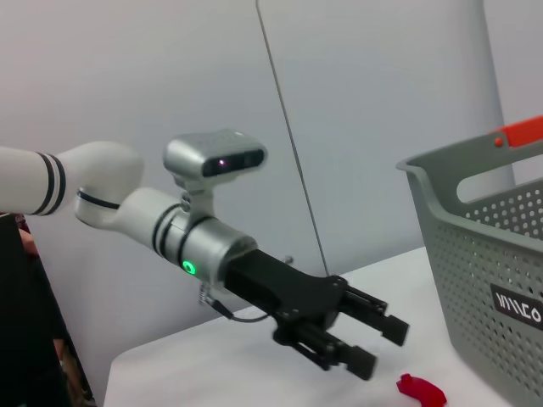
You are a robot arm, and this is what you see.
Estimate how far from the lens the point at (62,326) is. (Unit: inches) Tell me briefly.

Measured from the camera, the point at (62,326) is 30.1 in away.

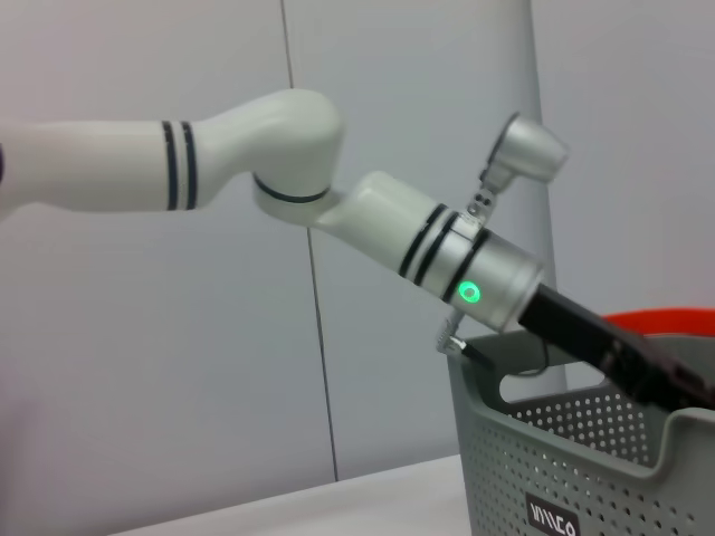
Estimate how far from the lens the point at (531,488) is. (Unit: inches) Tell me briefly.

Measured from the camera, the point at (531,488) is 17.0 in away.

